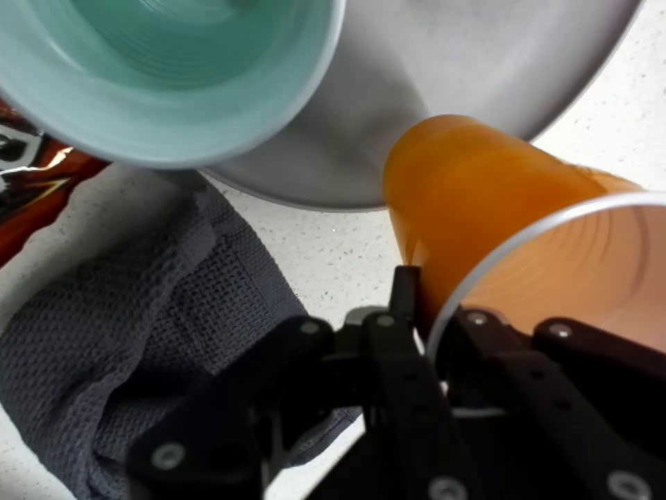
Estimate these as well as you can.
Okay, the orange cup located at x=468, y=188 versus point x=626, y=110: which one's closer to the camera?
Answer:
orange cup located at x=468, y=188
What's the range from the camera to point x=1, y=24 (cm)? Leave out the unit.
Answer:
12.6
What's the camera depth reading for point x=73, y=469 (cm)? Leave out the unit.
Answer:
26.8
Tell me the distance between the orange cup located at x=468, y=188 and point x=117, y=298. Give it in cm. Leave out the unit.
Answer:
17.5
Along the viewing direction, how far away is point x=453, y=319 (cm)? Leave out the unit.
Answer:
13.3
Camera-to-point x=510, y=80 range (cm)? Leave out the unit.
Answer:
26.3
